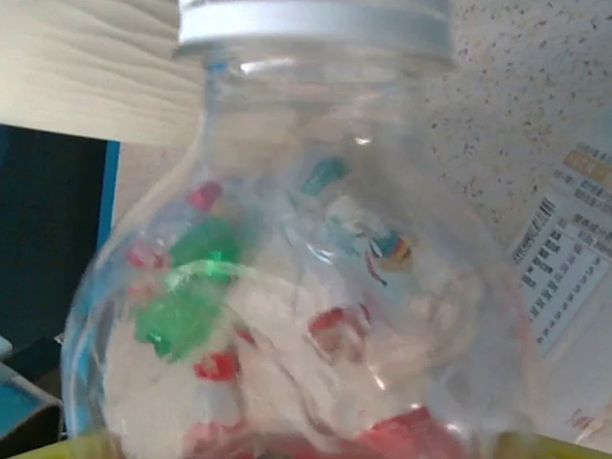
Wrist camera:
| pixel x=56, y=11 vs the white-capped bottle at x=295, y=381 closest | The white-capped bottle at x=295, y=381 |
| farther from viewpoint pixel x=268, y=341 vs pixel x=491, y=119 | Pixel x=491, y=119 |
| distance camera to pixel x=56, y=129 | 362 mm |
| pixel x=0, y=64 vs pixel x=591, y=257 nearer camera | Pixel x=591, y=257 |
| estimated depth of pixel x=467, y=20 | 320 mm |
| range the white-capped bottle at x=295, y=381 to pixel x=268, y=341 | 6 mm |
| pixel x=467, y=20 to pixel x=56, y=129 straight line | 266 mm |
